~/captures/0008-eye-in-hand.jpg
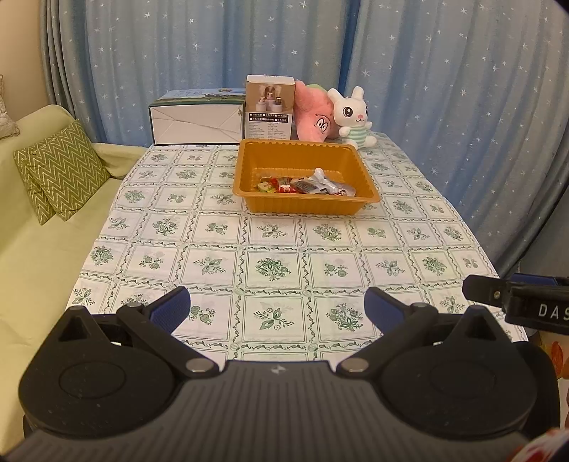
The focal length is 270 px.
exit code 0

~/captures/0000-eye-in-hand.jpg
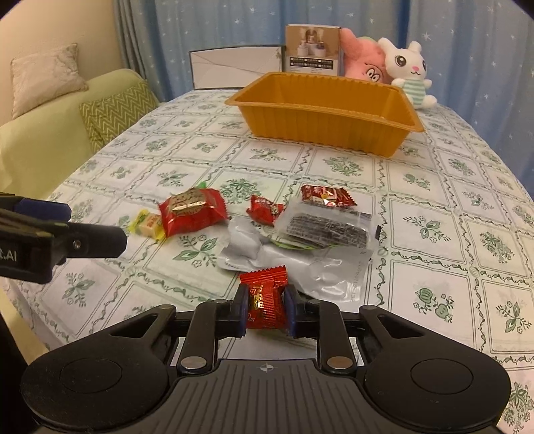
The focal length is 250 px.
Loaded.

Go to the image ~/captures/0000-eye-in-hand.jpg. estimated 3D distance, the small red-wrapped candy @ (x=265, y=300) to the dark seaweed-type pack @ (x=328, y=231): 8.8 cm
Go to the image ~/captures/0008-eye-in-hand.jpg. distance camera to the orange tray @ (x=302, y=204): 48.7 cm
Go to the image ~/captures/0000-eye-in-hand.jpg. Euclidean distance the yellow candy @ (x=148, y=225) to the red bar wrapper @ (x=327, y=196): 17.2 cm
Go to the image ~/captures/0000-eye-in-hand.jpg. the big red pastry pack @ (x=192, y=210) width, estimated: 3.9 cm
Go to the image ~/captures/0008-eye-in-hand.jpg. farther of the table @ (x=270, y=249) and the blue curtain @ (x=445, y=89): the blue curtain
